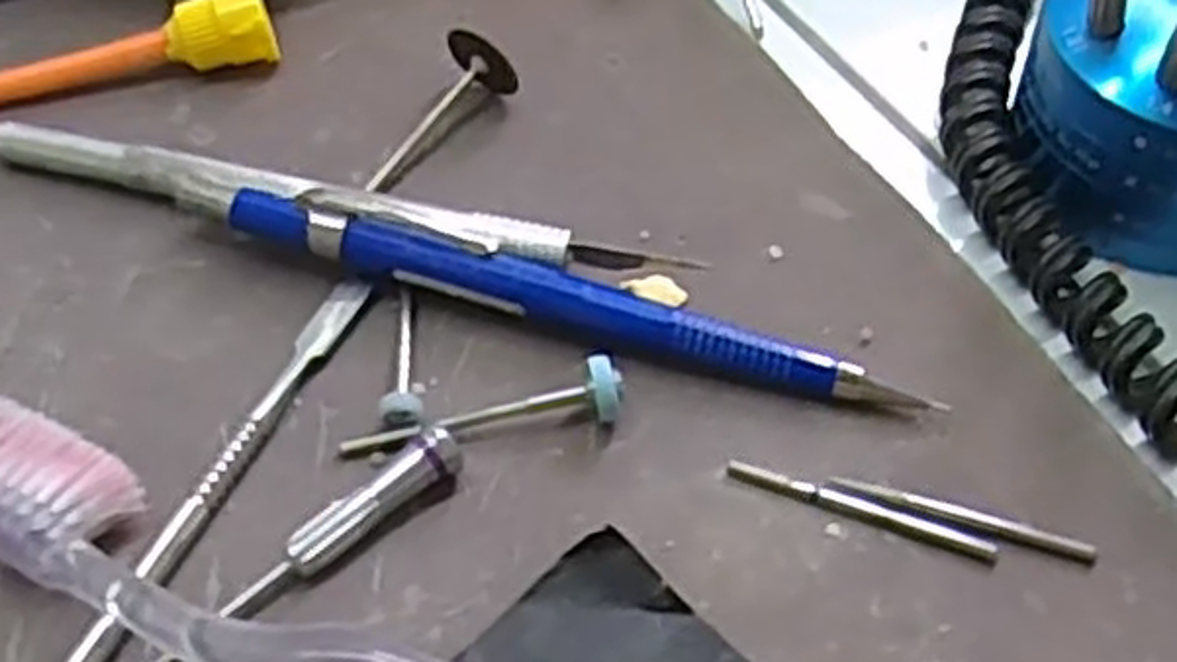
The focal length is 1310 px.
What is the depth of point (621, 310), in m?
0.225
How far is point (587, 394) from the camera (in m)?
0.209
